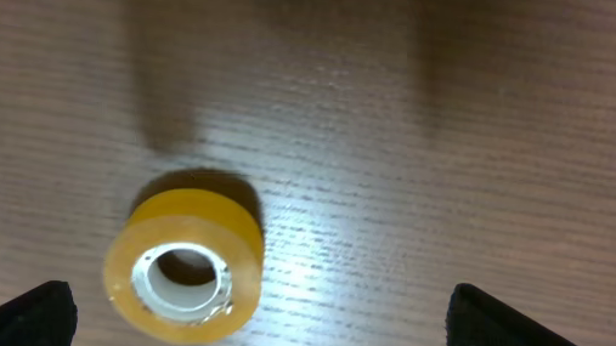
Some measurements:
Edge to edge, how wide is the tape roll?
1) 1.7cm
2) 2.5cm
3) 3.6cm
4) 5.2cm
4

